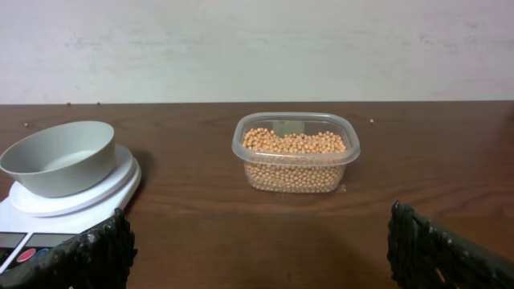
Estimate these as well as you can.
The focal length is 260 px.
Question: If you guide a person facing the camera toward the scale at (42, 221) by clock directions, with 12 straight ahead, is it closer to 9 o'clock or 3 o'clock?
Answer: 3 o'clock

Question: If you had to nudge the red button at (29, 251) out of the gripper's reach, which direction, right or left, in the camera frame would you nudge it?
Answer: left

Question: Which direction, left or right, would you tug the red button at (29, 251) to get it farther from the middle of the image?
Answer: left

Question: Is less or more of the scale at (42, 221) found on the photo's right half than on its left half?
Answer: less

